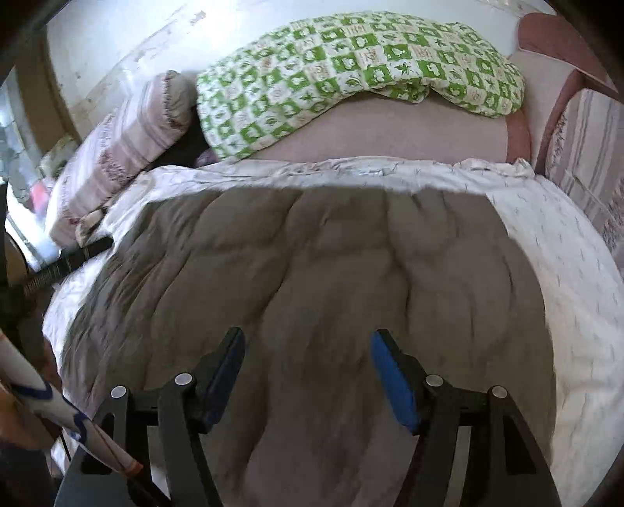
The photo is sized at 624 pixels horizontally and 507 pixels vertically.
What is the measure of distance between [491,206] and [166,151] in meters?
0.756

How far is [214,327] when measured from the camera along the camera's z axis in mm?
146

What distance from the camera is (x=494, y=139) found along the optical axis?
13.33 inches

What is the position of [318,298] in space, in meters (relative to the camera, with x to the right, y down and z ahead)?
(0.006, 0.018, 0.152)

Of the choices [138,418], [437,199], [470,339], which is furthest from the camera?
[437,199]

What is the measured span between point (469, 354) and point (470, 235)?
0.102 metres

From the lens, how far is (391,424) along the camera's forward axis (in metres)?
0.106

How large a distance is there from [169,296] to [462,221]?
0.254 metres

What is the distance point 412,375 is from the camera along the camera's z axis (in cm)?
7.5

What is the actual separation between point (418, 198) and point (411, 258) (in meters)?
0.074

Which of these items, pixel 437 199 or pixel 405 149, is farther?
pixel 405 149

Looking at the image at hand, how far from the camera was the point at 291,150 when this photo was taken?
45.5 cm

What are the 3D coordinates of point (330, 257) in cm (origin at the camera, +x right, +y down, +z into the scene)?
(1.5, -0.8, 17.1)

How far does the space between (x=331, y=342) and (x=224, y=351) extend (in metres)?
0.066

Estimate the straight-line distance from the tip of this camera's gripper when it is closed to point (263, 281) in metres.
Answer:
0.056

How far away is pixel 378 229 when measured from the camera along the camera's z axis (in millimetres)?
185

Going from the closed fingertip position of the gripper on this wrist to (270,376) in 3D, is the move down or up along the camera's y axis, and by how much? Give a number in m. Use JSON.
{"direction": "down", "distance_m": 0.026}

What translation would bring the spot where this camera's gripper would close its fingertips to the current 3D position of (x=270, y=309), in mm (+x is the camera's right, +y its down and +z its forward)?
(-26, -11, 23)

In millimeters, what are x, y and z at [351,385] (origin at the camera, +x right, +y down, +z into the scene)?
(24, 64, 120)

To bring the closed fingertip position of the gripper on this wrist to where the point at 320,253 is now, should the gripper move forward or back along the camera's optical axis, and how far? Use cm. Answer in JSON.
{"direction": "forward", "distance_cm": 4.6}

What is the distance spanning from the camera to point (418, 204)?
19.7 centimetres

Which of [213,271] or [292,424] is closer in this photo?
[292,424]

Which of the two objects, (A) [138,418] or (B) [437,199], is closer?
(A) [138,418]

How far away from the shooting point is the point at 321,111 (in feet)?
1.258

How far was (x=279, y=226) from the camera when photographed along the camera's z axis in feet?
0.657

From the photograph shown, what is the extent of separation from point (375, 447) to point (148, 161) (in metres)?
0.780

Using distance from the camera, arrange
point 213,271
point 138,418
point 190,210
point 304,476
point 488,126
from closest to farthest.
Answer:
point 138,418
point 304,476
point 213,271
point 190,210
point 488,126
